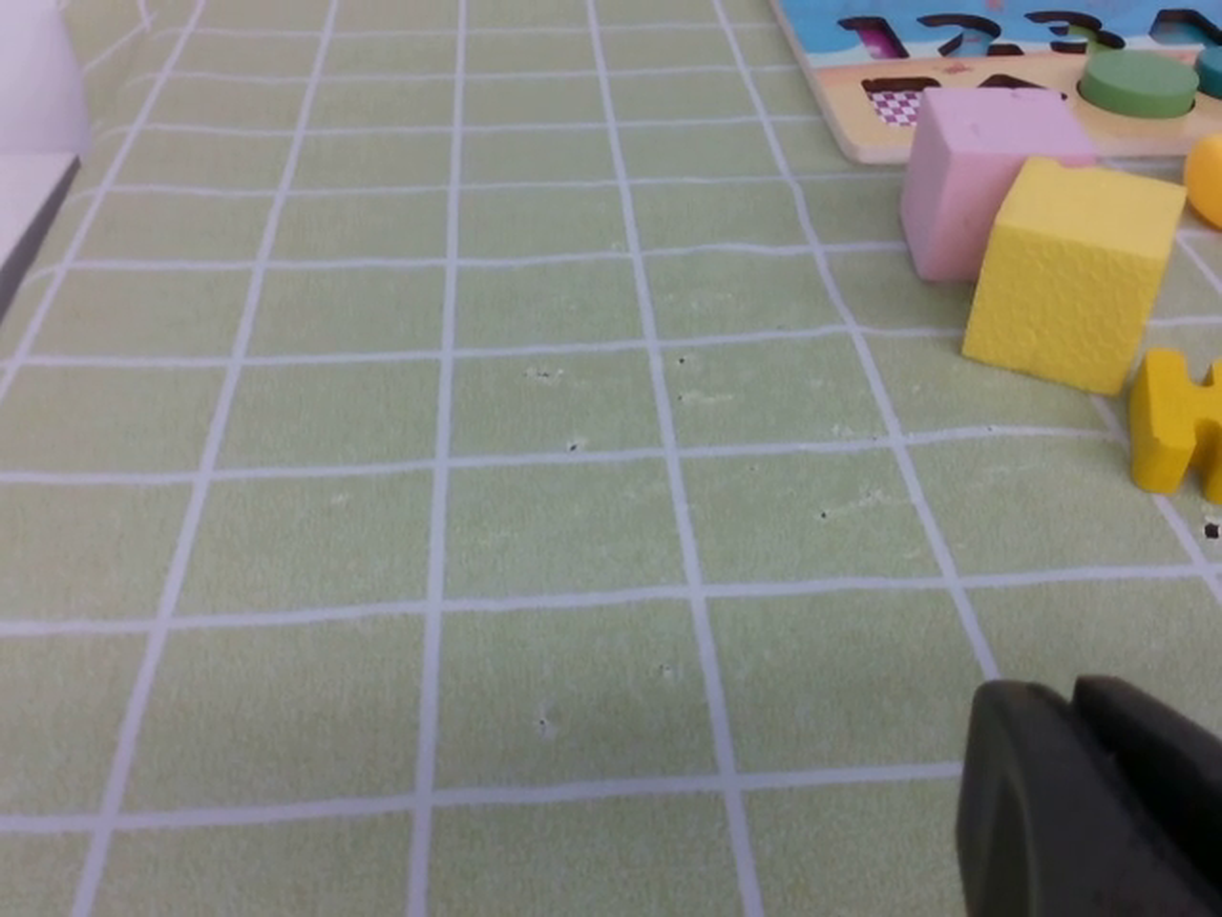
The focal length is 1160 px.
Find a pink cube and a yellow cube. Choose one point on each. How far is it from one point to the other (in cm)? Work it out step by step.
Pink cube: pixel (978, 134), depth ≈ 27.3 cm
Yellow cube: pixel (1083, 237), depth ≈ 23.9 cm
Gap in the image plane ≈ 3.3 cm
Depth gap = 27.3 − 23.9 = 3.4 cm
Total distance = √(gap in the image plane² + depth gap²) = √(3.3² + 3.4²) = 4.7 cm
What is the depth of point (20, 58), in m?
0.518
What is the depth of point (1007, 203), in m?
0.251
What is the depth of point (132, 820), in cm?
17.3
